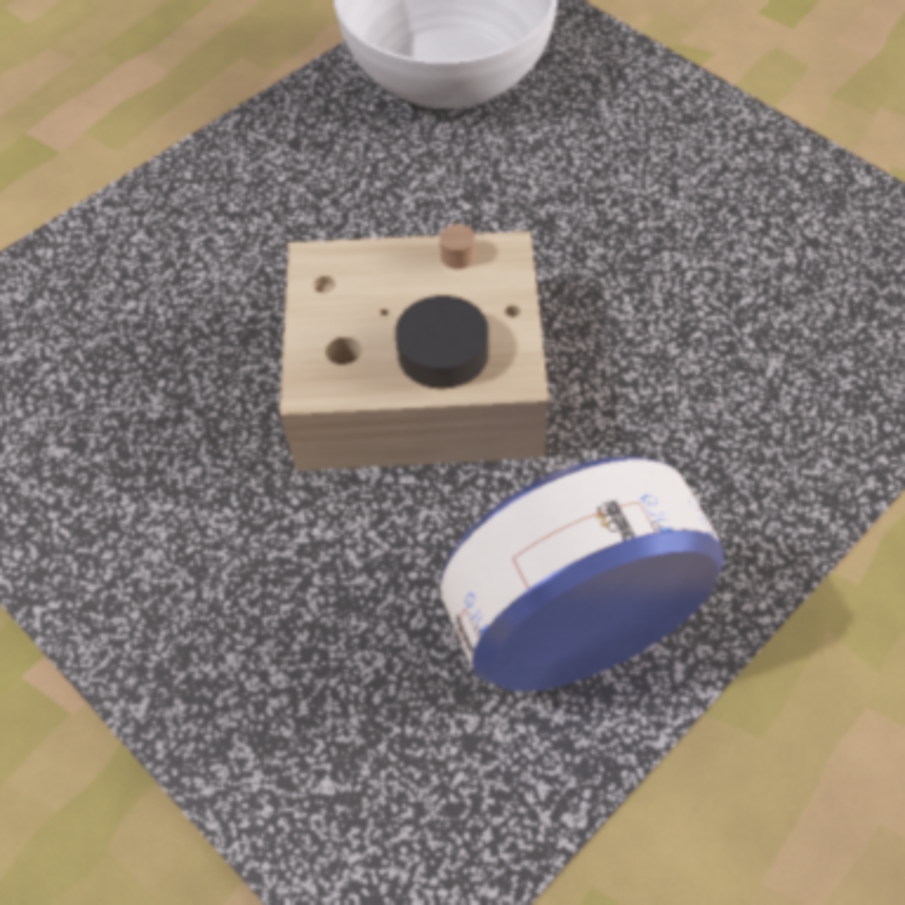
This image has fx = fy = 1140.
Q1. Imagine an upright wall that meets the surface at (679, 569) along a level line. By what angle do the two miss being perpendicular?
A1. about 90°

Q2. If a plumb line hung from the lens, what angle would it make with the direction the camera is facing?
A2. about 34°

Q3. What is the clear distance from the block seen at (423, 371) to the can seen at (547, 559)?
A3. about 0.05 meters

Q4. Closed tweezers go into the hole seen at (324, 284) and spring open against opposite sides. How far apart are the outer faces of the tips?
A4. about 0.01 meters

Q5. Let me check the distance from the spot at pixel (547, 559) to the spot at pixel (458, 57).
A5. about 0.33 meters

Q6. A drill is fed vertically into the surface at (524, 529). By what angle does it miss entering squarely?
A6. about 27°

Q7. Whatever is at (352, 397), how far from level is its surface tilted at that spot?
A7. about 1°

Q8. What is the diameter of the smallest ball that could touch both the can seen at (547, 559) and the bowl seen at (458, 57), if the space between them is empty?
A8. about 0.23 meters

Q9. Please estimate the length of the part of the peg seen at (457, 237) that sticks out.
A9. about 0.01 meters

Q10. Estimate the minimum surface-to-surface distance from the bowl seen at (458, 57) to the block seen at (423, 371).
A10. about 0.09 meters

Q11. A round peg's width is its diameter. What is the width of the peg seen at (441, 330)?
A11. about 0.03 meters

